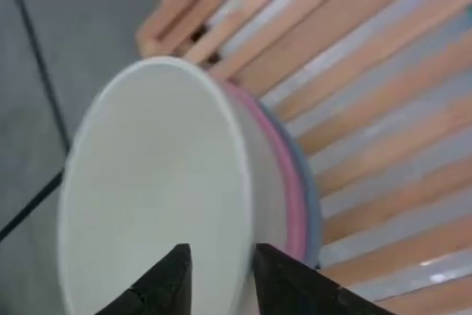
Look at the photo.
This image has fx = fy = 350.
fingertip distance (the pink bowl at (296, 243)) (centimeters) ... 3.9
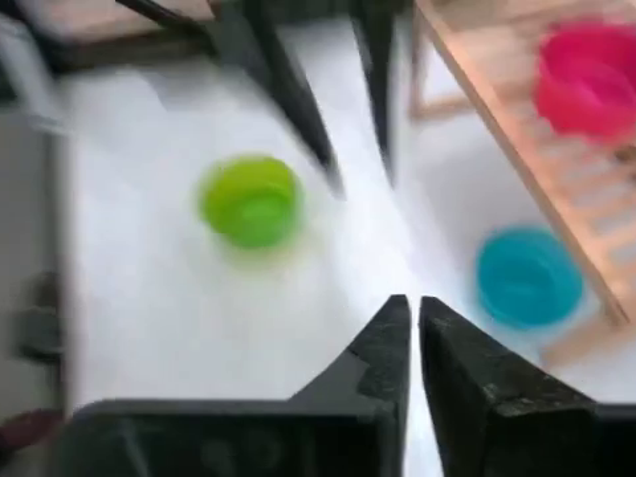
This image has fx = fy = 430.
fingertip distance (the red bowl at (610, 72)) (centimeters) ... 40.3
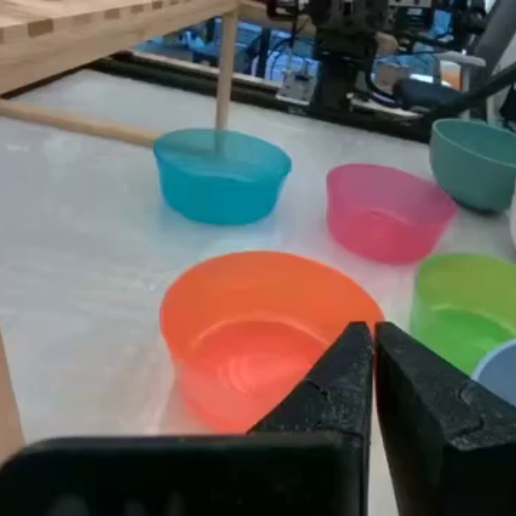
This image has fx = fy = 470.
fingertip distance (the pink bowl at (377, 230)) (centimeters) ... 28.0
